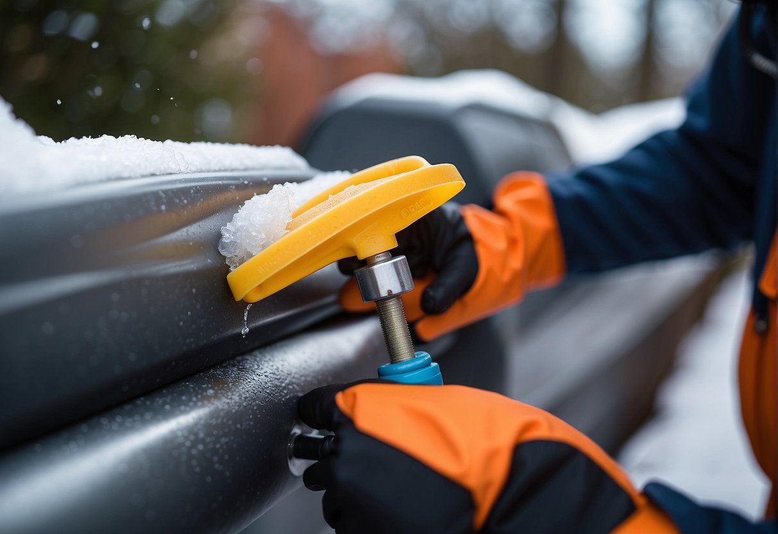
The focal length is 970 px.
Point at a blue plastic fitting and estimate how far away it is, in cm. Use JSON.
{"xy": [413, 370], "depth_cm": 79.5}
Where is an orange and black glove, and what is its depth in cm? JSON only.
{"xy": [475, 258], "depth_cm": 102.1}
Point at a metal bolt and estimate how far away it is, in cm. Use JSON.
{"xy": [395, 329], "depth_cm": 80.5}
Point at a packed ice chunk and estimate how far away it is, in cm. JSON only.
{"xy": [269, 216], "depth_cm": 78.2}
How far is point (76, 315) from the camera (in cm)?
67.4
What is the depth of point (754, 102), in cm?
130.6
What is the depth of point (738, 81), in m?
1.30
